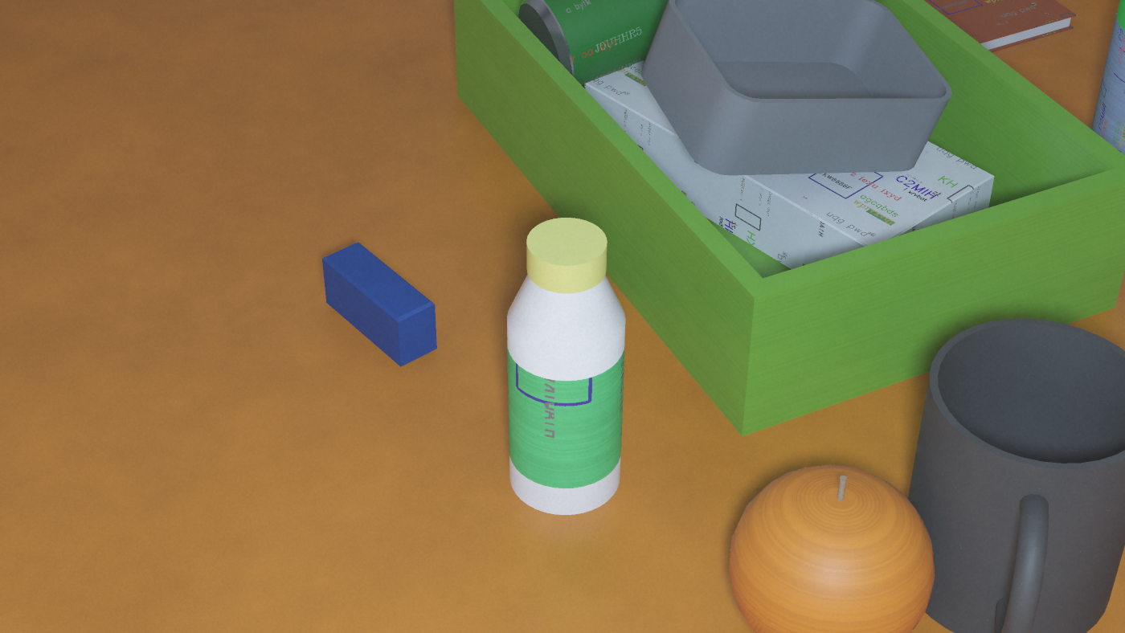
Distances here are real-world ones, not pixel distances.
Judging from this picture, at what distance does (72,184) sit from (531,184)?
0.23 meters

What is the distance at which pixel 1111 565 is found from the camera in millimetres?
676

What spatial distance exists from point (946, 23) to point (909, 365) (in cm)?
19.6

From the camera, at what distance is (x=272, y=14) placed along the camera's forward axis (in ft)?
3.45

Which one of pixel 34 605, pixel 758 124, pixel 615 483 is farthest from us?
pixel 758 124

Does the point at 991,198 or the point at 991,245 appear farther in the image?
the point at 991,198

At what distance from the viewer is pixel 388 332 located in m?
0.81

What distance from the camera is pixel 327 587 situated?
70.9 cm

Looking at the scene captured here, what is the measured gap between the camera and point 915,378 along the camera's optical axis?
807 mm

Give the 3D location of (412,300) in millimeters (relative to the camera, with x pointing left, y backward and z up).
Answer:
(66, -802, 7)

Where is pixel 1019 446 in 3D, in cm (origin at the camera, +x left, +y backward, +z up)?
(-18.1, -72.7, -5.2)

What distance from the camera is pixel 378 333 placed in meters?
0.81

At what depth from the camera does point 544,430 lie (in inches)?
28.06

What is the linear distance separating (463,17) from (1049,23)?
1.113 feet

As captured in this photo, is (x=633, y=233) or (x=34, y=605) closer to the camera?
(x=34, y=605)

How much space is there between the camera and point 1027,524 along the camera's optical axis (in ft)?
2.05

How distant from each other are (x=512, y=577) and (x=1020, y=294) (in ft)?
0.87
